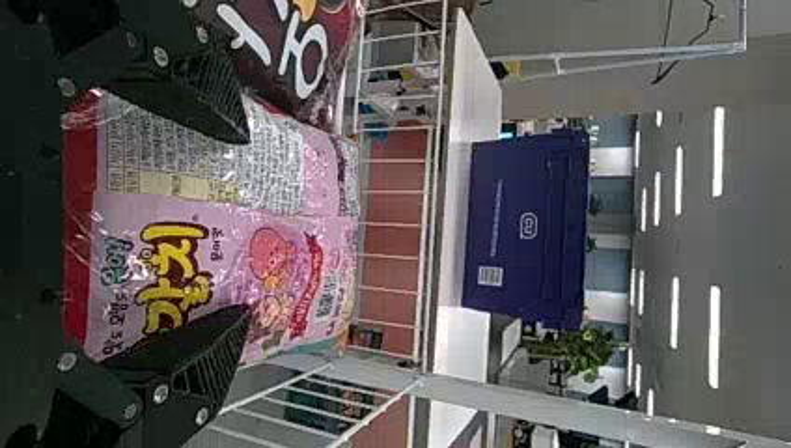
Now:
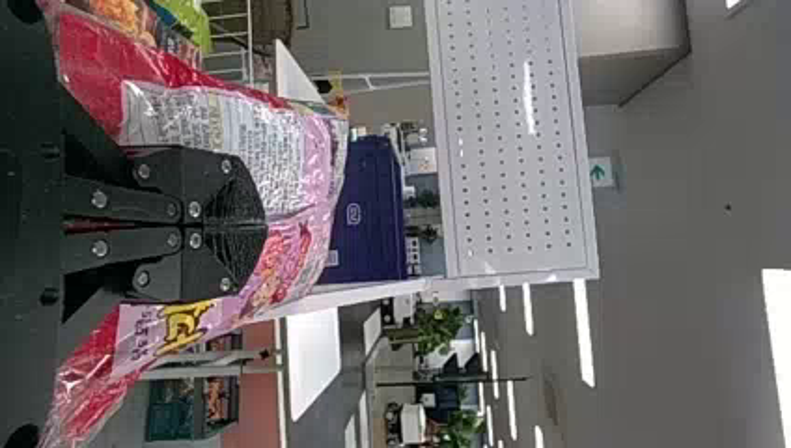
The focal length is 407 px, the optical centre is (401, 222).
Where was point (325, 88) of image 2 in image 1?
[500, 73]
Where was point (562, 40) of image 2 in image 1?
out of view
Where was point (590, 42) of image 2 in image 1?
out of view
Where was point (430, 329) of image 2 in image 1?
[575, 349]
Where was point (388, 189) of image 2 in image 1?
[581, 196]
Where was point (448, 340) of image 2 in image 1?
[596, 366]
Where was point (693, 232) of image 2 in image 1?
out of view
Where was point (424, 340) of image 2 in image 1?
[567, 361]
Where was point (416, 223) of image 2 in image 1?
hidden
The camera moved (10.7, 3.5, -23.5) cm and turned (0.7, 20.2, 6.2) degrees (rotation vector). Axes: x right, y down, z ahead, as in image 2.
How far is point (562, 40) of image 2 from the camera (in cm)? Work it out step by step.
Match in image 1: out of view, so can't triangulate
Depth ≈ 53.4 cm
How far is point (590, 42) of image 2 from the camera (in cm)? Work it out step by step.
Match in image 1: out of view, so can't triangulate
Depth ≈ 218.0 cm
